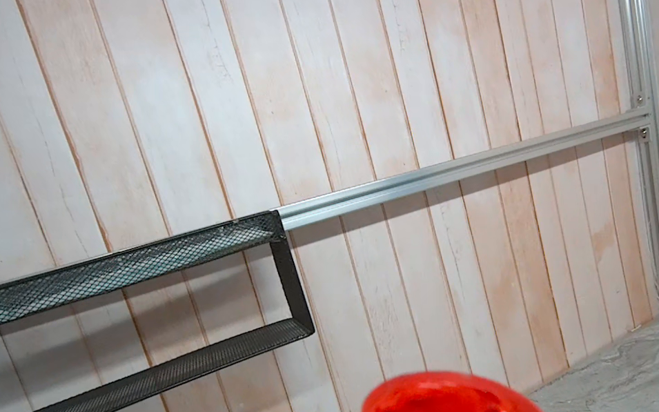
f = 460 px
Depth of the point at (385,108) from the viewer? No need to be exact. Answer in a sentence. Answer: The point at (385,108) appears at a camera distance of 68 cm.
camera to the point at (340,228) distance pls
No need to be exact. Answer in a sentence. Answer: The camera sees the point at (340,228) at a depth of 65 cm.
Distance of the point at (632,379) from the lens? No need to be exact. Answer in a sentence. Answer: The point at (632,379) has a depth from the camera of 60 cm.
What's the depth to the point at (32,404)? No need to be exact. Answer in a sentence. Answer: The point at (32,404) lies at roughly 55 cm from the camera.
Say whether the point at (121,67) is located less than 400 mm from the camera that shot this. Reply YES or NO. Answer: NO
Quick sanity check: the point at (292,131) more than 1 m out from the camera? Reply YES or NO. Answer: NO
